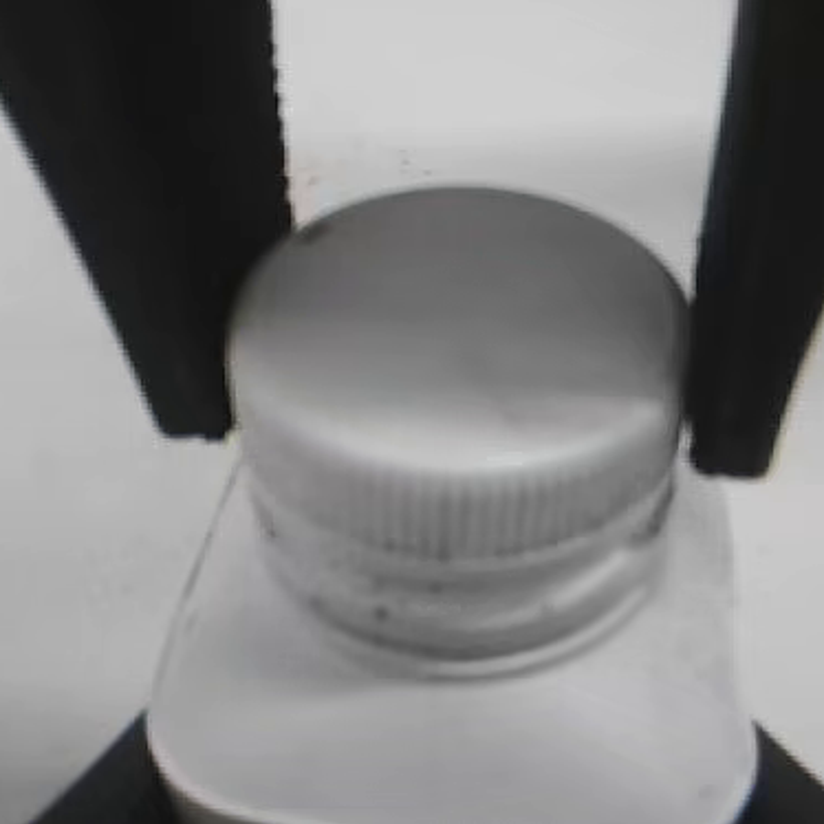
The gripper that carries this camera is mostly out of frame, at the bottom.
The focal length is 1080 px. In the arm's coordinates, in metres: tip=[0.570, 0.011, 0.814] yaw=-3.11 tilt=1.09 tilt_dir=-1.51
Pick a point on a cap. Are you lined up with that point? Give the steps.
Cap: at (461, 395)
Where the gripper would land if it went straight down: (440, 786)
Offset right in the image: about 0.004 m
Offset up in the image: about 0.001 m
Image right, in the arm's axes = (cos(yaw), sin(yaw)) = (cos(-3.11), sin(-3.11)) = (-1.000, -0.032)
Image up, in the arm's axes = (-sin(yaw), cos(yaw)) = (0.032, -1.000)
Move = offset right * image right + offset up * image up = 0.004 * (-1.000, -0.032) + 0.001 * (0.032, -1.000) = (-0.004, -0.001) m
Goal = tip + move = (0.570, 0.011) + (-0.004, -0.001) = (0.566, 0.010) m
Length of the move = sqrt((-0.004)^2 + (-0.001)^2) = 0.004 m
Lined up (within 0.02 m)? 0.004 < 0.02, so yes
